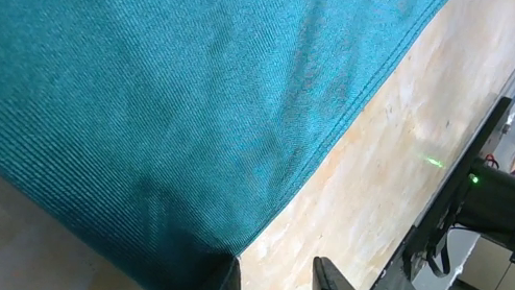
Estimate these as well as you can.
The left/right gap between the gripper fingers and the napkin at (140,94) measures 0.027 m left.
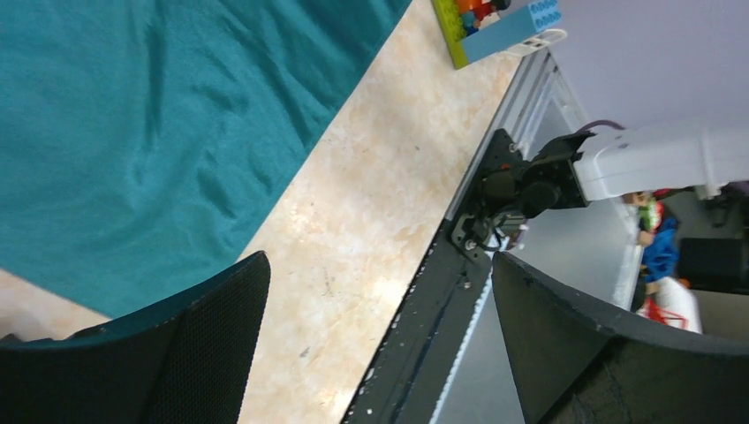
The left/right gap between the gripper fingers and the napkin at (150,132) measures 0.177 m left.
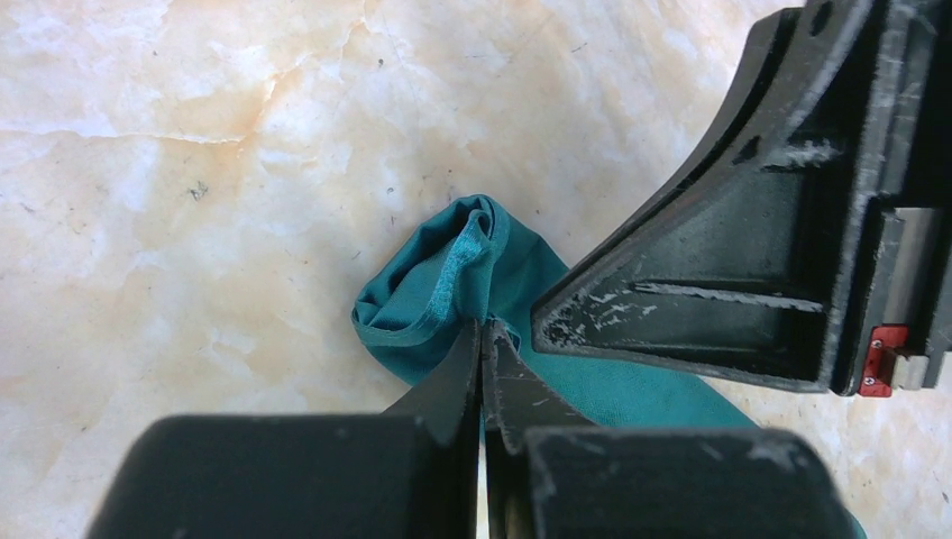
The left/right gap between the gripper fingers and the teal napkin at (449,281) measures 0.010 m left.
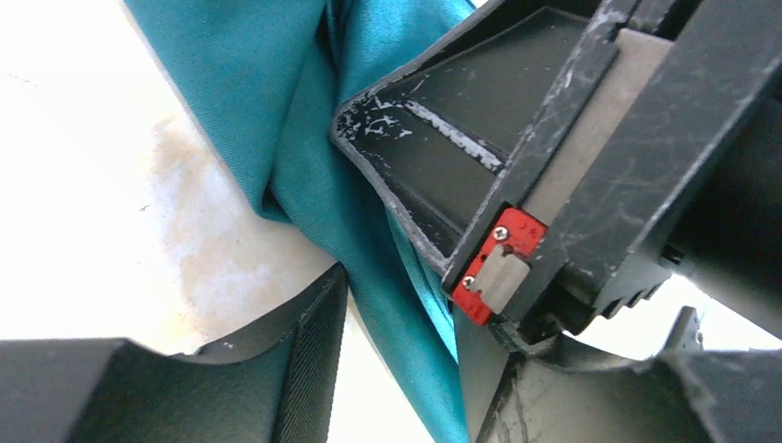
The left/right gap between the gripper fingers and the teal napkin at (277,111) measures 0.038 m left.
